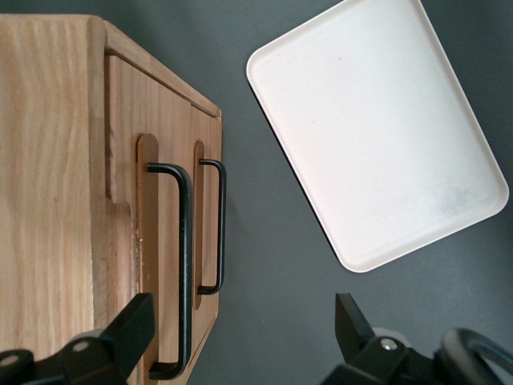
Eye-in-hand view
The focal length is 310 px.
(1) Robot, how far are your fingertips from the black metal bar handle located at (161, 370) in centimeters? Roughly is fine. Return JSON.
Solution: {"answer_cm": 14}
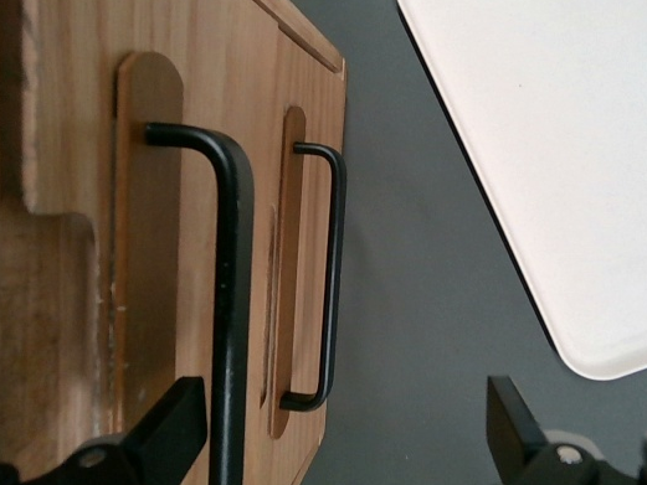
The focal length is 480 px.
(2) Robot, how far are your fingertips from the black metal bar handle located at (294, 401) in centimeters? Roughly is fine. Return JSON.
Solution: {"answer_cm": 16}
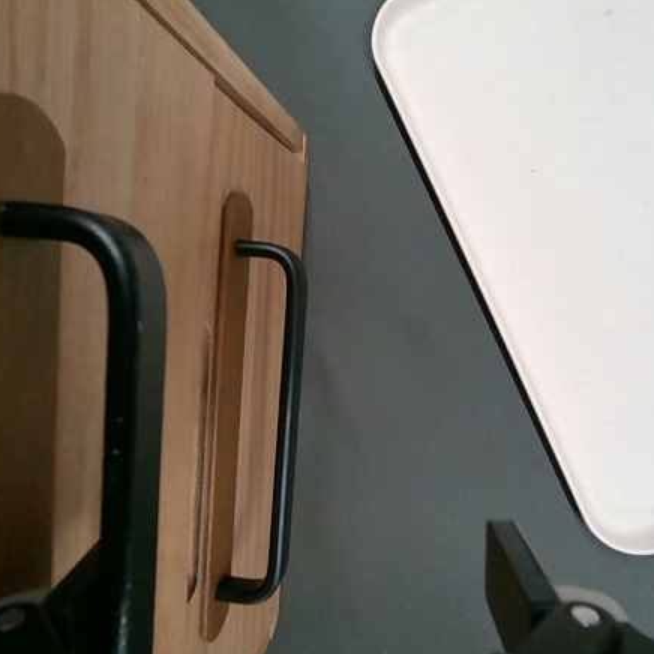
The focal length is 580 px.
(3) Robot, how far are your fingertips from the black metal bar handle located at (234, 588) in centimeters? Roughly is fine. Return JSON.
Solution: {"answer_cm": 14}
